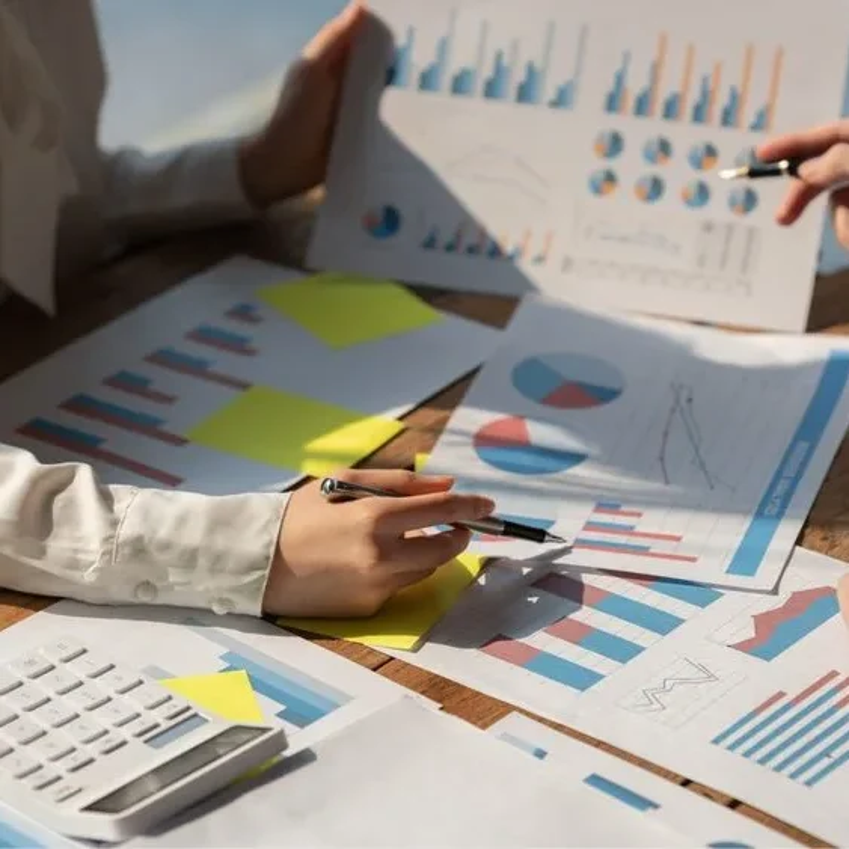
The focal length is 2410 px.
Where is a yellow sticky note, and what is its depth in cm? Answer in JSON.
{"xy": [293, 432], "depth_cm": 142.7}
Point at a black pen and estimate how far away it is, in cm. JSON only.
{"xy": [475, 527], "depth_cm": 127.5}
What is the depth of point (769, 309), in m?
1.544
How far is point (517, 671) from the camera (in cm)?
119.3
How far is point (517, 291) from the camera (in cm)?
160.3
